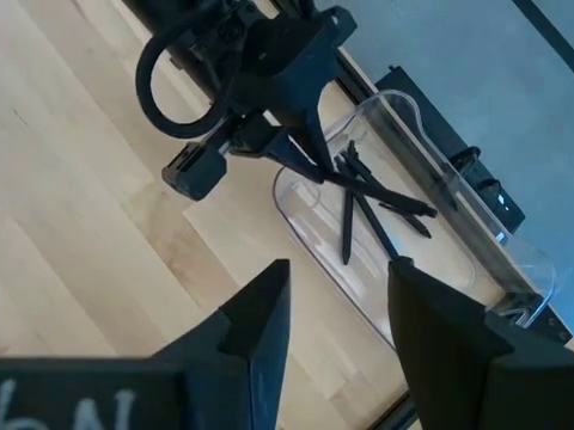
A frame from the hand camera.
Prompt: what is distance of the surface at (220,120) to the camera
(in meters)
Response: 0.254 m.

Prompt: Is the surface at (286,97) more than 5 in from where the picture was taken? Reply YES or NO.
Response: YES.

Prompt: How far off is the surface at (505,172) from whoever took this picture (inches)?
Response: 58.7 in.

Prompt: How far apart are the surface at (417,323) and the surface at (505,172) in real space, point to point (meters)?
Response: 1.646 m.

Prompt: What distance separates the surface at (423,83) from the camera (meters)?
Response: 1.495 m.

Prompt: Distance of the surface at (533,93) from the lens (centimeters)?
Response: 155.6 cm.

